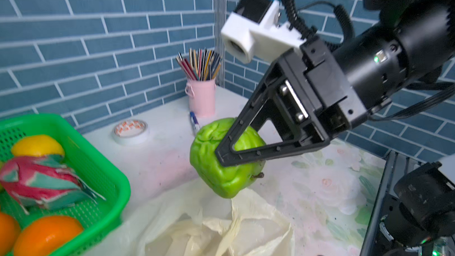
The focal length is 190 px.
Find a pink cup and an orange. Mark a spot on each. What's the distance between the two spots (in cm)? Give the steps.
Pink cup: at (200, 90), depth ~ 59.4 cm
Orange: at (51, 230), depth ~ 27.2 cm
Gap in the image plane ~ 32.9 cm
Depth gap = 59.4 - 27.2 = 32.2 cm
Total distance = sqrt(gap in the image plane**2 + depth gap**2) = sqrt(32.9**2 + 32.2**2) = 46.0 cm
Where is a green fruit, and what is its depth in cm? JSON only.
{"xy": [226, 180], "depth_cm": 15.3}
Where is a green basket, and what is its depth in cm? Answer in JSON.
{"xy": [107, 181], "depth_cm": 32.9}
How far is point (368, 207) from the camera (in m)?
0.43
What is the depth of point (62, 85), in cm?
48.2
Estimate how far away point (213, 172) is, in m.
0.15
